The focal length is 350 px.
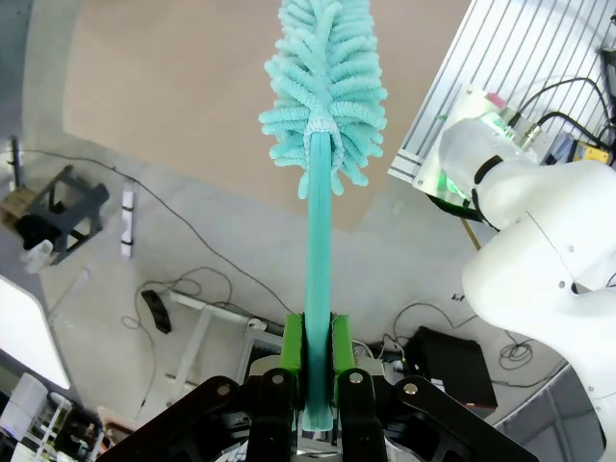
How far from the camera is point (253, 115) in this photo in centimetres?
50.5

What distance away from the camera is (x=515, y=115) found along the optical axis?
0.562 m

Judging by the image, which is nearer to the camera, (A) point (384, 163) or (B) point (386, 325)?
(A) point (384, 163)

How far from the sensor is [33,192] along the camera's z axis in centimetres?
160.0

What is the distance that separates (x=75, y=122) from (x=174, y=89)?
0.226m

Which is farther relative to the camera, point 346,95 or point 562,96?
point 562,96

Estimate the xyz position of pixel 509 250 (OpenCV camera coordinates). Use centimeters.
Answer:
(21.6, 1.5, 34.9)

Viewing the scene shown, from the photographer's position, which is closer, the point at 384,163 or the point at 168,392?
the point at 384,163

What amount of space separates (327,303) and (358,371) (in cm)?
3.6

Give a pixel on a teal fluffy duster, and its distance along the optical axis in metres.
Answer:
(325,87), 0.162 metres

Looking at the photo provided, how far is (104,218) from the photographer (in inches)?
66.60

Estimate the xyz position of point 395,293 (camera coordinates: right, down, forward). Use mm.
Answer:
(423, 293, 1802)

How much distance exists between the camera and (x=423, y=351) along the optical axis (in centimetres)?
177.6

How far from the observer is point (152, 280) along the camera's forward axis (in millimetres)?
1907

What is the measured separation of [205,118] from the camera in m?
0.512

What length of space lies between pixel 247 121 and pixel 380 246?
1241 millimetres

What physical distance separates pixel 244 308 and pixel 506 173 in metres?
1.727

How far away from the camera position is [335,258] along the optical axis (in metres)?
1.709
